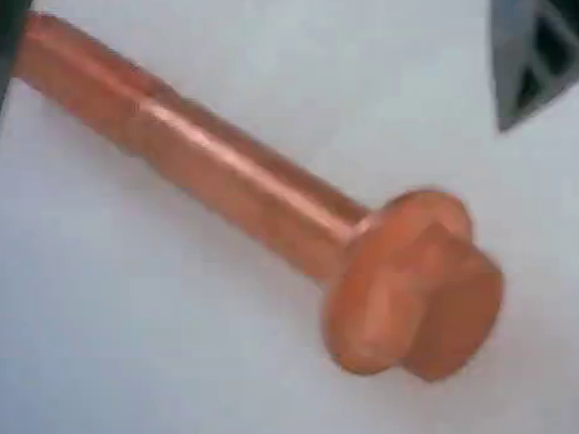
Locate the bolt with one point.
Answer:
[278, 205]

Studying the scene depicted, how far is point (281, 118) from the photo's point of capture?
15.1 centimetres

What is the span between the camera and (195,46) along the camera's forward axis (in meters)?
0.144

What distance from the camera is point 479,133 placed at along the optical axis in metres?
0.157

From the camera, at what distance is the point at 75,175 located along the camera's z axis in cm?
15.1
